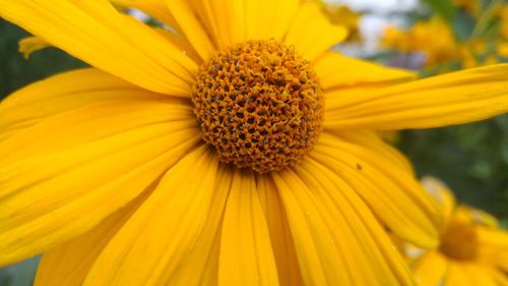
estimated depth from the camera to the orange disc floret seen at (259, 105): 5 in
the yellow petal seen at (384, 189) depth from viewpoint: 5 in
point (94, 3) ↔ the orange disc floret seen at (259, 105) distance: 1 in
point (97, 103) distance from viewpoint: 5 in
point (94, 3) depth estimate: 4 in
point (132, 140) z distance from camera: 4 in
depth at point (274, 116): 5 in
